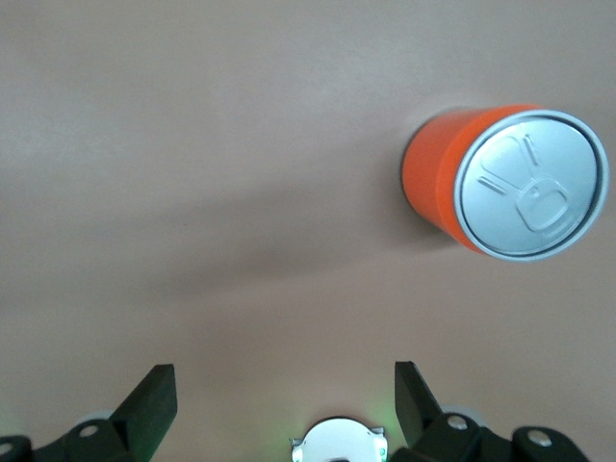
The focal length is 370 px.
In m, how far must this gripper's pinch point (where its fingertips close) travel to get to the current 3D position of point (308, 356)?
0.55

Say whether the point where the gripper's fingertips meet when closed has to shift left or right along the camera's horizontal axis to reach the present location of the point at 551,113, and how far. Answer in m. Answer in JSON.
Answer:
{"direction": "right", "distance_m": 0.256}

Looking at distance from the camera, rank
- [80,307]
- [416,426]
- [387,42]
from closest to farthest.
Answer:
1. [416,426]
2. [387,42]
3. [80,307]

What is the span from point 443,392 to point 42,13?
2.989 feet

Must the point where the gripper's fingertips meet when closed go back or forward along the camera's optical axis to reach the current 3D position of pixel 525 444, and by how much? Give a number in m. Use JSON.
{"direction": "back", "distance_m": 0.071}

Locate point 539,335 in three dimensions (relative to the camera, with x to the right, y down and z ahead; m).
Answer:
(0.419, 0.188, 0.675)

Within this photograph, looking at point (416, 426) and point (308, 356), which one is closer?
point (416, 426)

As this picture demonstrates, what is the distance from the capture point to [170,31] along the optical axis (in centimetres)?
54.2

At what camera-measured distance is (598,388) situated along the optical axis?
70.4cm

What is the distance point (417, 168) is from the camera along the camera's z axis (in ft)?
1.68

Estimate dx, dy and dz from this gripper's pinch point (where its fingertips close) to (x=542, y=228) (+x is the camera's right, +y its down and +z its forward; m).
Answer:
(0.268, -0.064, 0.246)

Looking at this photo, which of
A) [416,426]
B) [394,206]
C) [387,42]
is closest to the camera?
[416,426]

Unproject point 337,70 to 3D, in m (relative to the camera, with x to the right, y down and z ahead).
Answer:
(0.040, -0.242, 0.556)

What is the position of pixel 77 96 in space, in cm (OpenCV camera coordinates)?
(-35.8, -20.9, 56.6)

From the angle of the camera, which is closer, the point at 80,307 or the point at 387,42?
the point at 387,42

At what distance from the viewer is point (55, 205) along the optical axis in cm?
61.2

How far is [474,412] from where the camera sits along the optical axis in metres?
0.72

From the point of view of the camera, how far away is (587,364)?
691 mm

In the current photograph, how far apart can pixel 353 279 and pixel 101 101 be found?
494mm

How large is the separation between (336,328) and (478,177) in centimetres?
38.6

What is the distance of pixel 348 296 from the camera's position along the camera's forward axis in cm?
65.7

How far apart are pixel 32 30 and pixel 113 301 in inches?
17.32

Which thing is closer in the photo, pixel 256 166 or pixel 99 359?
pixel 256 166

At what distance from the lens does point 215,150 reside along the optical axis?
23.17 inches

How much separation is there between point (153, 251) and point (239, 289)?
0.522 ft

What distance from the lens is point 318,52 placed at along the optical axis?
549 mm

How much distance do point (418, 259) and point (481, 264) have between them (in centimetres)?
11.1
